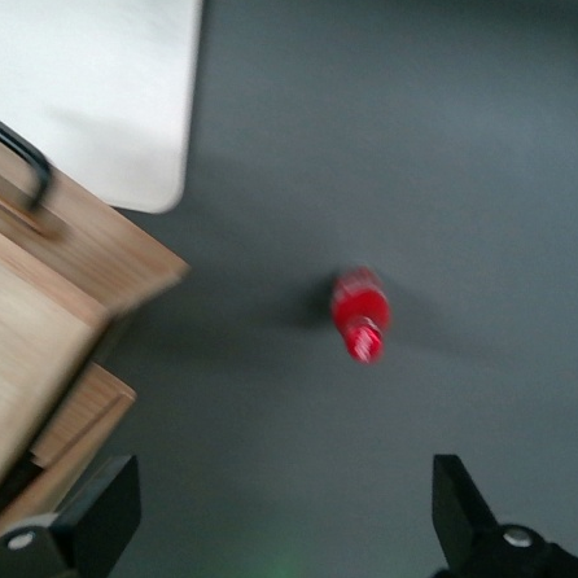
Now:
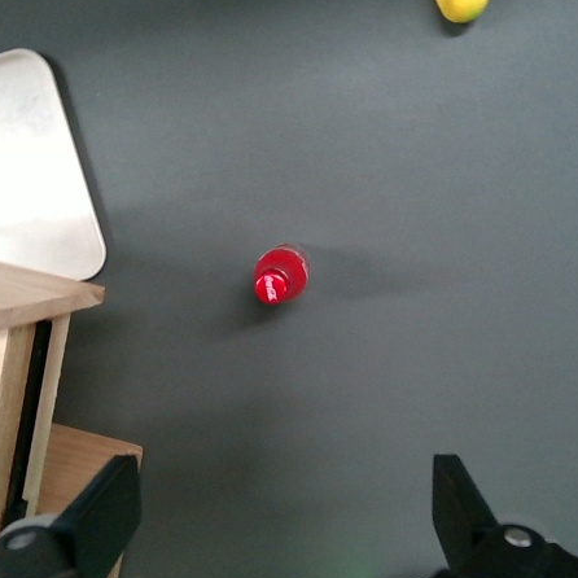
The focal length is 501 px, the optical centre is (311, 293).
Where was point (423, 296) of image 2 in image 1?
[468, 367]
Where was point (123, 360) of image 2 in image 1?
[150, 305]
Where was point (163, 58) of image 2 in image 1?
[325, 20]
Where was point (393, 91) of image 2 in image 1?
[539, 163]
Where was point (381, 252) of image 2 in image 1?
[450, 311]
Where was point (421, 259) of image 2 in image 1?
[483, 334]
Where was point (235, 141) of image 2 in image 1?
[359, 141]
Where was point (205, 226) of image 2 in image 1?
[290, 211]
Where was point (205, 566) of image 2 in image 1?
[149, 519]
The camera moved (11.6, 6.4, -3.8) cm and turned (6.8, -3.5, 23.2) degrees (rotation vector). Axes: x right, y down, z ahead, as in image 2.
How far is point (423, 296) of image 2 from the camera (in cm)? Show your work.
Same point in image 1: (468, 367)
Lens distortion: small
With the camera's turn undone = (468, 367) rotated by (-6.8, 3.5, -23.2) degrees = (534, 352)
Disparity in x = 534 - 423 = 111 px
Pixels from centre = 534 - 311 = 223 px
Depth = (focal length * move right - pixels from centre * move ahead) / disparity = (501 * 11.6 - 223 * (-3.8)) / 111 = (5811.6 - (-847.4)) / 111 = 6659 / 111 = 60.0 cm
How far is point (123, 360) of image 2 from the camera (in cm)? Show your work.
Same point in image 1: (150, 305)
Lens distortion: small
With the camera's turn undone = (150, 305) rotated by (-6.8, 3.5, -23.2) degrees = (209, 419)
Disparity in x = 209 - 123 = 86 px
Pixels from centre = 209 - 311 = -102 px
Depth = (focal length * move right - pixels from centre * move ahead) / disparity = (501 * 11.6 - (-102) * (-3.8)) / 86 = (5811.6 - 387.6) / 86 = 5424 / 86 = 63.1 cm
